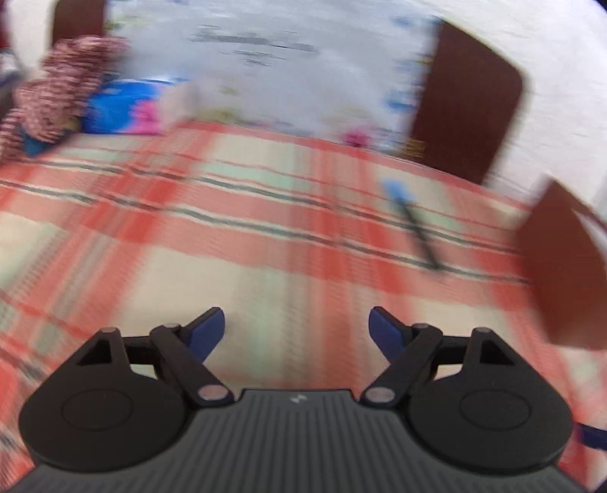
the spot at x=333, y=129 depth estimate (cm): 40
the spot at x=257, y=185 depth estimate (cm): 27
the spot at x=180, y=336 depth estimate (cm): 10
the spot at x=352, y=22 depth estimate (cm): 29
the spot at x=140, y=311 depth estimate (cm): 15
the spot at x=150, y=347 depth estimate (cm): 8
